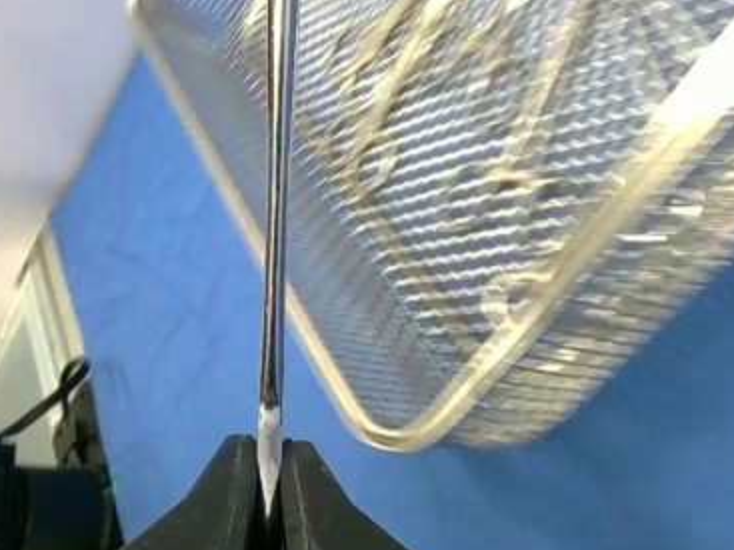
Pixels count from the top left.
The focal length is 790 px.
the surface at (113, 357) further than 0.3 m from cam Yes
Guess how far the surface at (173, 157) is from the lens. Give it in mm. ~517 mm
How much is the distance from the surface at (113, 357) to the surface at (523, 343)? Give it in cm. ~37.7 cm
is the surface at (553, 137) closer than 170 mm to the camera No
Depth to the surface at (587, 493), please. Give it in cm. ~25.8 cm
